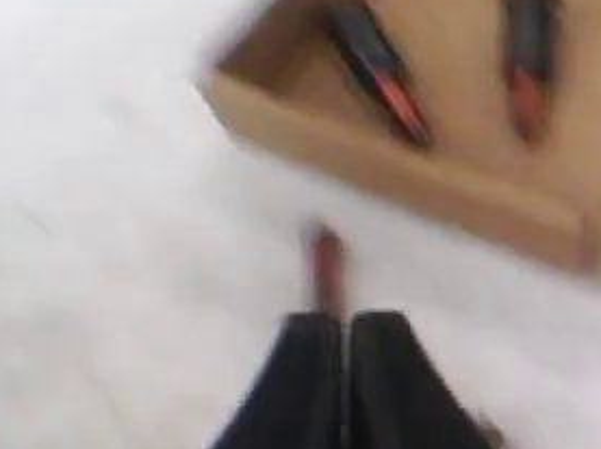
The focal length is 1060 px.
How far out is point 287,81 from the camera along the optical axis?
0.373 m

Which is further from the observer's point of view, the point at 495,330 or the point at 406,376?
the point at 495,330

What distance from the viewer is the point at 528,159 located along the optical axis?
336 millimetres

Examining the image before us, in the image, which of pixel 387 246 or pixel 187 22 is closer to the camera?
pixel 387 246

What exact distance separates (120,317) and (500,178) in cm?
12.6

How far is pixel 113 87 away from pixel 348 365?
0.299m

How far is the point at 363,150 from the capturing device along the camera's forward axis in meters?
0.319

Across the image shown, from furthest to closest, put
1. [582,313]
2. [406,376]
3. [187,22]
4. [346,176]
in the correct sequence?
1. [187,22]
2. [346,176]
3. [582,313]
4. [406,376]

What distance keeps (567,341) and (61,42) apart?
0.727ft

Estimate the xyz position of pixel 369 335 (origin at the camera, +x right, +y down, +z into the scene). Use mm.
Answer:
(7, 11, 112)

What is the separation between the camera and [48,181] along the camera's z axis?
1.216 feet

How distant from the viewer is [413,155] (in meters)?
0.313

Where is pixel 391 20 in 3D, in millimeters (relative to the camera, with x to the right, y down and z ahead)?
(33, -74, 381)

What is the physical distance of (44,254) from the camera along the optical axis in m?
0.354

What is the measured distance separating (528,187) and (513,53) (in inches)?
2.04

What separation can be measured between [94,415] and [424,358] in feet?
0.760

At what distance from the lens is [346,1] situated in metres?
0.379

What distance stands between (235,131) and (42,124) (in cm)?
7.5

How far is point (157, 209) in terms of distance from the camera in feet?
1.165

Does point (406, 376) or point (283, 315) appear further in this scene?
point (283, 315)

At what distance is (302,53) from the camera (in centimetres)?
37.9

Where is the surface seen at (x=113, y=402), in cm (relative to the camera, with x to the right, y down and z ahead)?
(-5.4, 5.1, 32.2)

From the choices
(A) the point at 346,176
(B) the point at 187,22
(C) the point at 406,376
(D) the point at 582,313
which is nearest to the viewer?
(C) the point at 406,376
